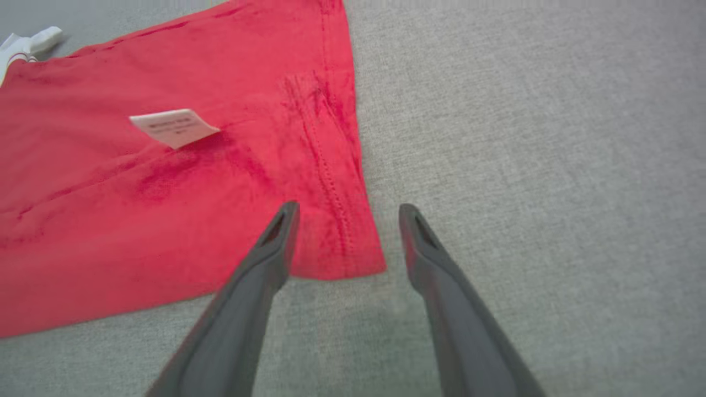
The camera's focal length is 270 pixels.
What's the depth of the surface at <141, 239> in this frame? Answer in a sentence.
=> It's 13.6 cm away.
What's the depth of the surface at <143, 61> in this frame? Answer in a sentence.
=> It's 19.4 cm away.
What's the depth of the surface at <197, 143> in this frame? Answer in a sentence.
=> It's 15.1 cm away.
What's the depth of the surface at <172, 132> in this frame? Answer in a sentence.
=> It's 13.3 cm away.
What's the depth of the surface at <532, 290> in this frame? Answer in a sentence.
=> It's 10.7 cm away.
What's the depth of the surface at <646, 124> in this frame? Answer in a sentence.
=> It's 12.2 cm away.
Work out how far the surface at <187, 164> is from the camera's viewpoint. Tell me briefly.
=> Maybe 15.0 cm.
